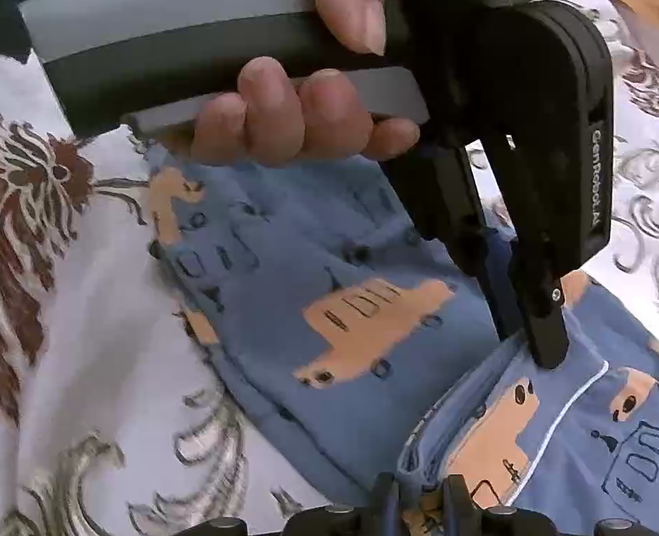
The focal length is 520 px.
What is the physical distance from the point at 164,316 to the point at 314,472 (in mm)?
92

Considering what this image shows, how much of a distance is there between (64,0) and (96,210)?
0.487 ft

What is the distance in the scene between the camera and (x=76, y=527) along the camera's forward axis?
0.460 ft

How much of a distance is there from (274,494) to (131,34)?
0.153 meters

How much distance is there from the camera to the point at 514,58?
0.144 meters

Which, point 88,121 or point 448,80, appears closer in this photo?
point 88,121

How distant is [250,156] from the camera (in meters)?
0.158

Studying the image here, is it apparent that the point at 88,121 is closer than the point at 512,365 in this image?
Yes

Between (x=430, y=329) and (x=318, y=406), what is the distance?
75 mm

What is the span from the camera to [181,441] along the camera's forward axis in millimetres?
175

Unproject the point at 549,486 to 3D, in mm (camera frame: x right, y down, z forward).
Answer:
(85, 84, 180)

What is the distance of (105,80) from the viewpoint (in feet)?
0.414

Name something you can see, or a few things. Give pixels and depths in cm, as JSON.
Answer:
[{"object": "pants", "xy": [372, 327], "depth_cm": 24.3}]

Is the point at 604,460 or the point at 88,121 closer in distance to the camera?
the point at 88,121

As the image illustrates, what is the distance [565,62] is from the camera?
0.130 metres

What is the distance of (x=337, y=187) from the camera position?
11.69 inches

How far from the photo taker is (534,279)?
7.67 inches

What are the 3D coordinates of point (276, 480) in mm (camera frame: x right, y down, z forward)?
(-21, 74, 175)
